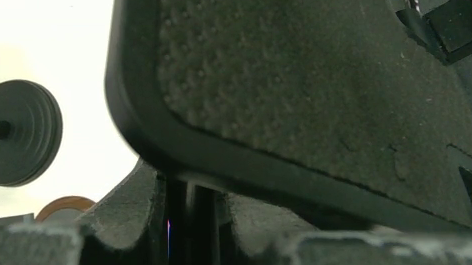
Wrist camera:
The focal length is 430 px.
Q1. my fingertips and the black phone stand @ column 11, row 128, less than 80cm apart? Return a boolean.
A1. True

